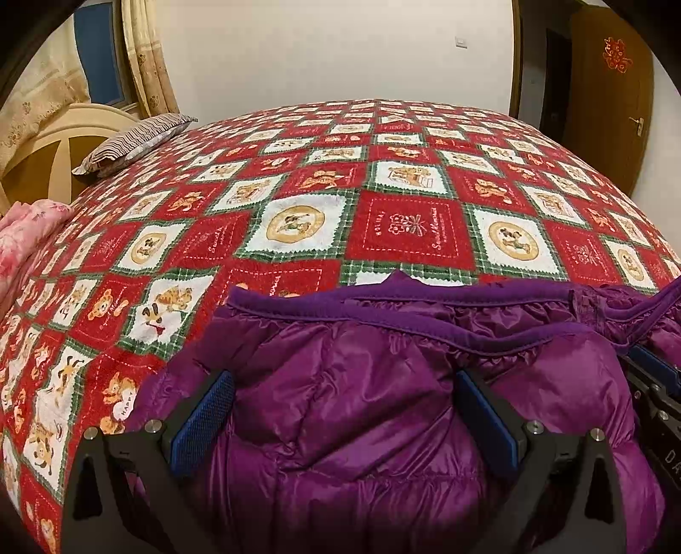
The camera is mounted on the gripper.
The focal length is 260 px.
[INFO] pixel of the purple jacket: 383,405
